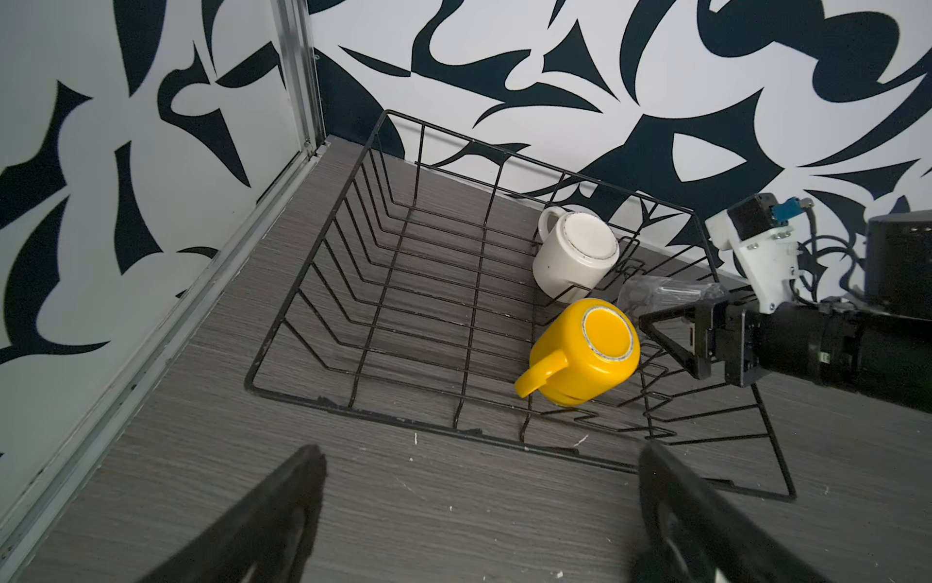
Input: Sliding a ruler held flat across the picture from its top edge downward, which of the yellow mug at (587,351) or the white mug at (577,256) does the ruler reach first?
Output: the white mug
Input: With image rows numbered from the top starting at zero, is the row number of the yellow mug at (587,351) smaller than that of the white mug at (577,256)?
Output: no
